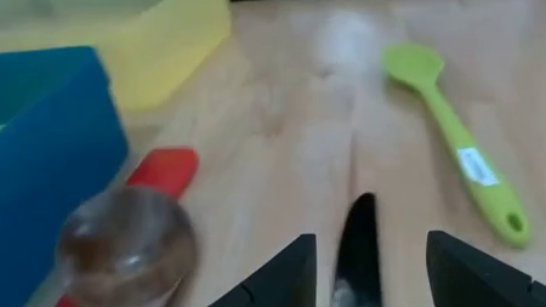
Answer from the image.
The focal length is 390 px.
What distance is the green spoon at (414, 64) from the robot's fingertips, in metres? Round it. Answer: 0.21 m
What distance is the knife at (357, 300) from the robot's fingertips, in metres? Round it. Answer: 0.06 m
